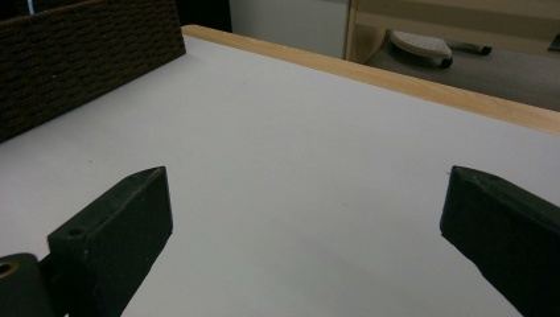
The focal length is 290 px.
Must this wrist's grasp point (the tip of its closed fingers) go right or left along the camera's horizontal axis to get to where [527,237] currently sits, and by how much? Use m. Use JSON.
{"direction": "right", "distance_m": 0.049}

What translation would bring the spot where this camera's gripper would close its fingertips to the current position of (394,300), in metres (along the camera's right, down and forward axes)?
(0.073, 0.095, 0.091)

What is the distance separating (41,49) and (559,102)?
71.85 inches

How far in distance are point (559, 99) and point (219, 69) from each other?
1.612 metres

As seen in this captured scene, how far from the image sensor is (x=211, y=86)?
1.456ft

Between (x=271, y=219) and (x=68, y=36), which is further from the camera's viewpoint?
(x=68, y=36)

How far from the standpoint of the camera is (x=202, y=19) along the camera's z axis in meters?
1.518

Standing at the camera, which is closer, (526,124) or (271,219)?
(271,219)

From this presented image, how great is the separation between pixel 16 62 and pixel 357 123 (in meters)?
0.421

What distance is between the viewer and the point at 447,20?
1151 millimetres

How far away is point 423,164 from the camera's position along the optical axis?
299 millimetres

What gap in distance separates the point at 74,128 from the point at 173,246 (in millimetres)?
255

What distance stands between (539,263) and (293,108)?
336mm

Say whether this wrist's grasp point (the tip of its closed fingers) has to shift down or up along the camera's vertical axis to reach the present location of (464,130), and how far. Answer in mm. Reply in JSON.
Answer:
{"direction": "up", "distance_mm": 40}

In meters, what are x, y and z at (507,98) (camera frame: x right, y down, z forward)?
(1.071, -0.281, 1.337)

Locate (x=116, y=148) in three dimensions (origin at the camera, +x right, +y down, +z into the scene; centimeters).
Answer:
(-19.7, -1.2, 34.6)

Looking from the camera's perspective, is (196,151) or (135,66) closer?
(196,151)

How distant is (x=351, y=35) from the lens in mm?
1391

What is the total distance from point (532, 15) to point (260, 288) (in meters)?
1.328

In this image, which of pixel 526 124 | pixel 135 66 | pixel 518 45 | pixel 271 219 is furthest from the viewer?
pixel 518 45

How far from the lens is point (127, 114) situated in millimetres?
399

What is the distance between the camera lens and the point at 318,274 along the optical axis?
0.221 metres

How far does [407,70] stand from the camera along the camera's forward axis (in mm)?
1590

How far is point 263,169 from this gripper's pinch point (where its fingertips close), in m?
0.196

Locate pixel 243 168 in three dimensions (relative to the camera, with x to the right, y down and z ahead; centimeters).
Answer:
(-3.9, 1.1, 30.9)

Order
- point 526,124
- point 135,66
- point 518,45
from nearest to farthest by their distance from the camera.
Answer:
point 526,124 → point 135,66 → point 518,45

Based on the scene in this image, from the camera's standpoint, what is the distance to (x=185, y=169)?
0.313m
